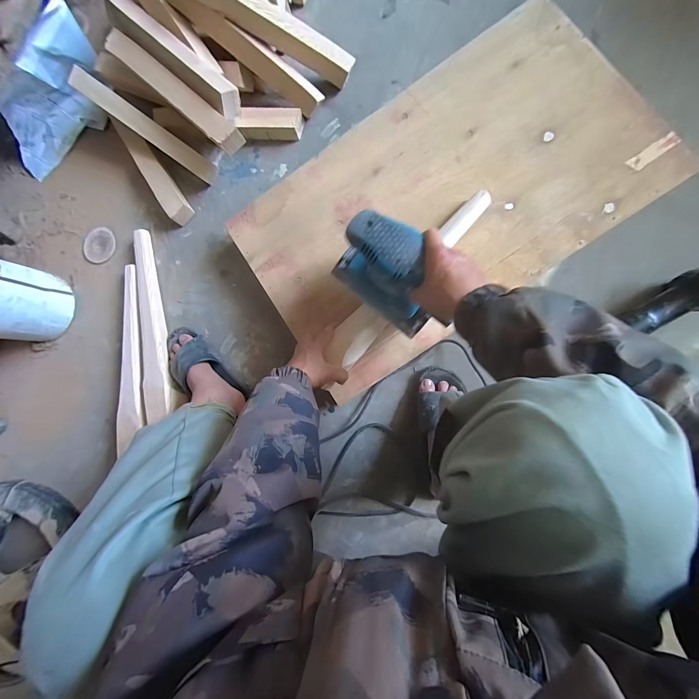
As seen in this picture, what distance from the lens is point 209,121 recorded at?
1.926ft

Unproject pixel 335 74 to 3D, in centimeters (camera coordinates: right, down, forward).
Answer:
(-3.1, -60.0, 66.3)

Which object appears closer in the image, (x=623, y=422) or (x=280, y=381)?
(x=623, y=422)

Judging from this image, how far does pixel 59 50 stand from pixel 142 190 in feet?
1.01

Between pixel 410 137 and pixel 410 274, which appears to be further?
pixel 410 137

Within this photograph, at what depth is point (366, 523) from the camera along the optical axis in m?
0.64

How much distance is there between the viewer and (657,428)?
17.0 centimetres

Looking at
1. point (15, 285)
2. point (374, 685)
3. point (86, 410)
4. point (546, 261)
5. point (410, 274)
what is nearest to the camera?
point (374, 685)

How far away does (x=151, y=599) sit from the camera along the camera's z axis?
0.720 feet

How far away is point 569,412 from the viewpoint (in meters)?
0.17

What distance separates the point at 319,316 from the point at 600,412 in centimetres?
50.2

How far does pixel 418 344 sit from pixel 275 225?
1.246ft

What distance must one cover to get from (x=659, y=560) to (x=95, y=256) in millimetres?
1041

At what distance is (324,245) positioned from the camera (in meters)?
0.62

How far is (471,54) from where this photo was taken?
23.03 inches

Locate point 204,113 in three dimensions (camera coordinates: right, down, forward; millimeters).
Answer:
(-281, -456, 588)

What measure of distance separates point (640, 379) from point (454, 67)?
2.218 feet

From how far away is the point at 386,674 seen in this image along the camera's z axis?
12.6cm

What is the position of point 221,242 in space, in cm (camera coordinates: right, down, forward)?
(-30.4, -25.4, 72.1)

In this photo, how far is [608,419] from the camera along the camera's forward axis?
0.16 metres

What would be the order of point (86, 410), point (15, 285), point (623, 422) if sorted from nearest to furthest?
point (623, 422) < point (15, 285) < point (86, 410)

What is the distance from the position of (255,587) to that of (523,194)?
2.278 feet

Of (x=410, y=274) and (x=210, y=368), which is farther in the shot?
(x=210, y=368)
